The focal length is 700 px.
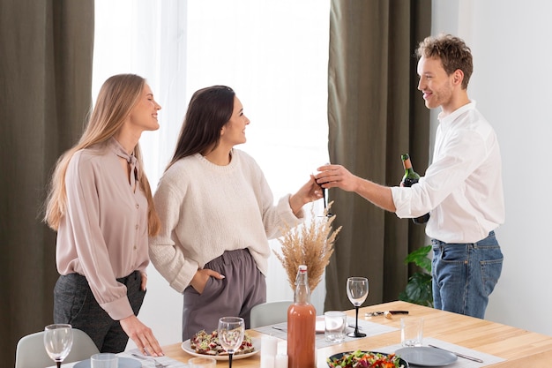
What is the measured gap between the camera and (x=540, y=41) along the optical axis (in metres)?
4.37

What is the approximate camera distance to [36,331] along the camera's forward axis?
3242 mm

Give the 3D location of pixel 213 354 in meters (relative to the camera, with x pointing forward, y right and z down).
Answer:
(2.08, -0.19, 0.51)

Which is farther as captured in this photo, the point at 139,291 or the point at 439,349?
the point at 139,291

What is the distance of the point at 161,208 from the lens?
2.73m

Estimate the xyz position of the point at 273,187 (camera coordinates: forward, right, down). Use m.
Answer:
(4.23, -0.01, 0.02)

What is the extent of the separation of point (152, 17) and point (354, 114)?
59.1 inches

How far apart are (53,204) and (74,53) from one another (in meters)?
1.07

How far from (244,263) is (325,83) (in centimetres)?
200

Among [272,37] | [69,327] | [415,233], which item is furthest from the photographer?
[415,233]

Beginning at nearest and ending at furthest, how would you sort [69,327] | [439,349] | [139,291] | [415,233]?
[69,327] → [439,349] → [139,291] → [415,233]

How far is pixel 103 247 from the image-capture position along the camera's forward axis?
7.68 feet

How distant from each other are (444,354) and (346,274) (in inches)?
94.7

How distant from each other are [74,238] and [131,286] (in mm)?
290

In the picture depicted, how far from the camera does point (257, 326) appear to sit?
2752 millimetres

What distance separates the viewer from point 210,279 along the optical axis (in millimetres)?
2766

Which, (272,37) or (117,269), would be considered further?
(272,37)

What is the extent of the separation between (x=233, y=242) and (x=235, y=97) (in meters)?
0.60

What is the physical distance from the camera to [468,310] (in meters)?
2.97

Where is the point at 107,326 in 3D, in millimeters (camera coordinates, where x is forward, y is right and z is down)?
(2537, -615, 520)

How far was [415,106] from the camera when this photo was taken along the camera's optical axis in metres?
4.95

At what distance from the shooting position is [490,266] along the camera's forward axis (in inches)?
117

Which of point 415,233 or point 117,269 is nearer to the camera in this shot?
point 117,269
